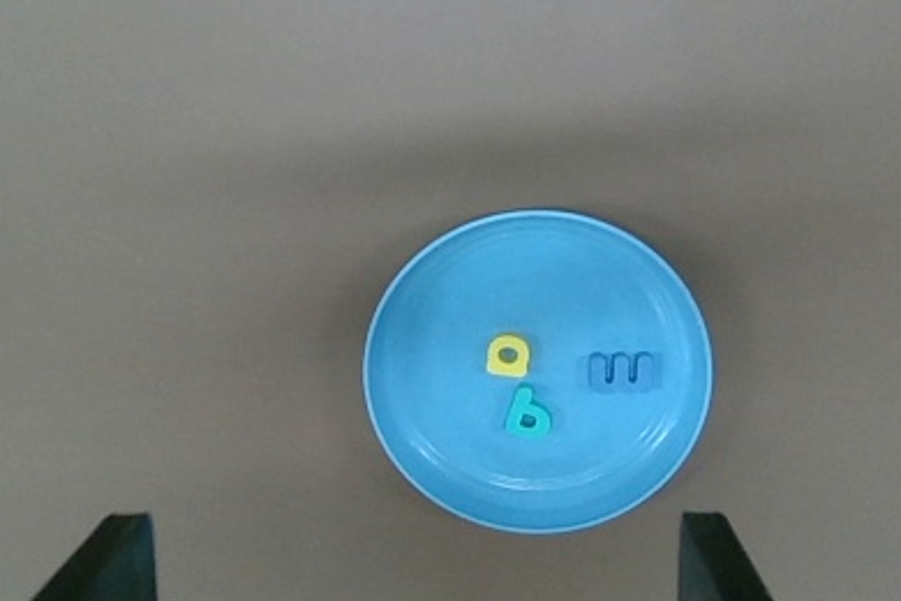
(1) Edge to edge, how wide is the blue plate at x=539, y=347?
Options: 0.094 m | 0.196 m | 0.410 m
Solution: 0.196 m
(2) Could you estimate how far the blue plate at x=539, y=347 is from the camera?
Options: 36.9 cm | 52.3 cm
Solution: 52.3 cm
